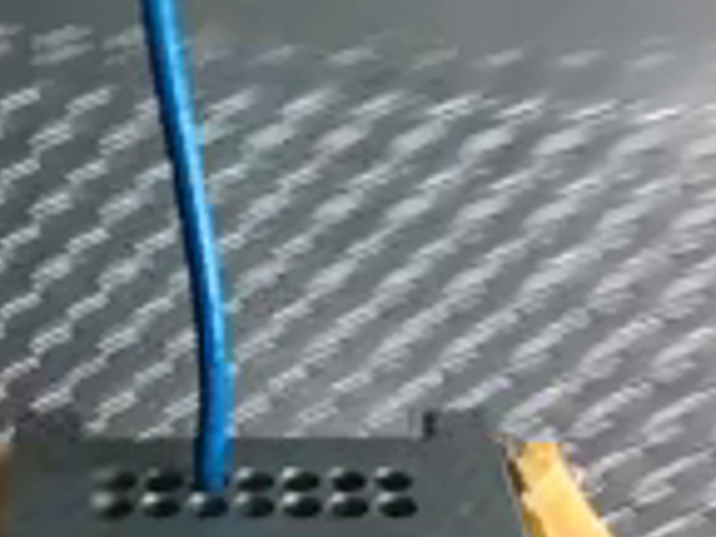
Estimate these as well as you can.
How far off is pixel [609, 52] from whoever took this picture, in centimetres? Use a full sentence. From where the picture was taken, pixel [609, 52] is about 41 cm away.
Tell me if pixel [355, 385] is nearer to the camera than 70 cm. Yes.
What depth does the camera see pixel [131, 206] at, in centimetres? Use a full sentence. The estimated depth of pixel [131, 206] from the camera is 42 cm.
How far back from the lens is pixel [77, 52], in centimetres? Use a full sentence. Relative to the camera, pixel [77, 52] sits at a depth of 41 cm.
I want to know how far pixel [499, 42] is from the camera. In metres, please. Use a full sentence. The distance from the camera to pixel [499, 42] is 0.41 m.
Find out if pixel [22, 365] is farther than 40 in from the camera No.
